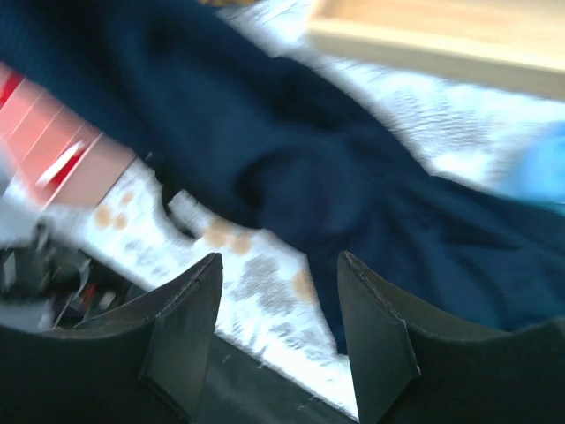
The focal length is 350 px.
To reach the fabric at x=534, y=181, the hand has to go right.
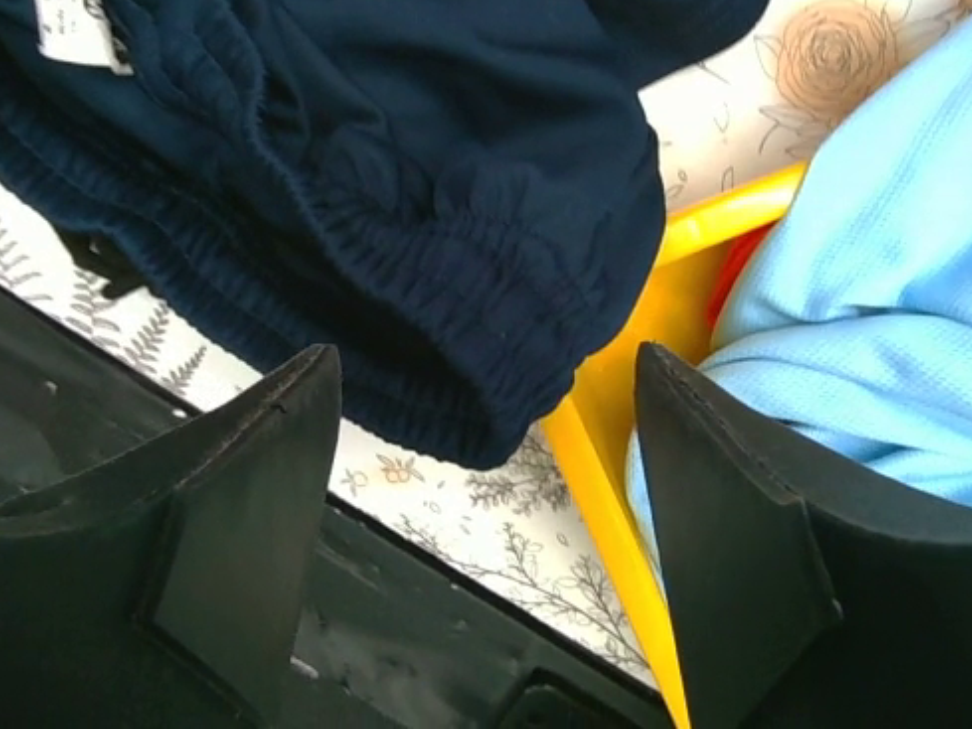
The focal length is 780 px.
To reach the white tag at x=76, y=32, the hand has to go left.
